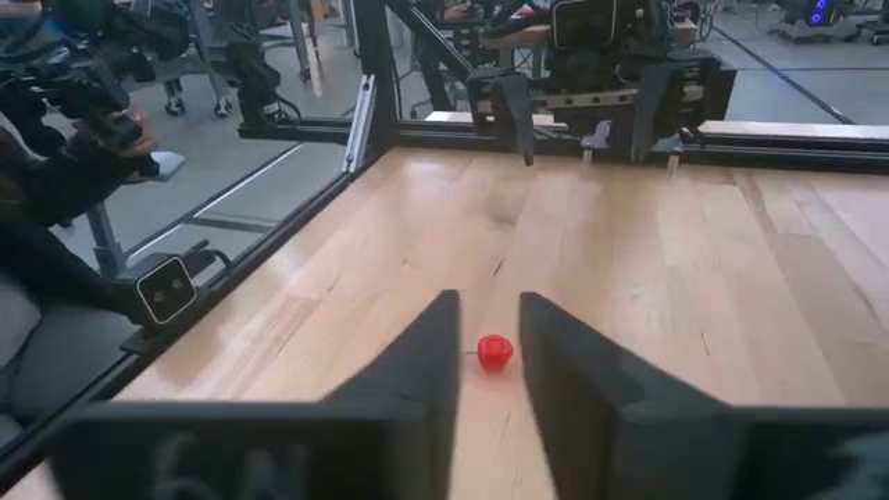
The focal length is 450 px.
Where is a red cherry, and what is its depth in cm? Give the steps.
Position in the image: (495, 347)
Endpoints: (484, 369), (501, 336)
Apparent span = sqrt((501 - 484)^2 + (369 - 336)^2) = 37 px
True span: about 2.5 cm
Distance = focal length * true span / apparent span = 450 * 2.5 / 37 = 30.4 cm
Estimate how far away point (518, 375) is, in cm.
31.2
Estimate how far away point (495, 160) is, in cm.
65.0
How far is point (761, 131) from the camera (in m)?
0.641
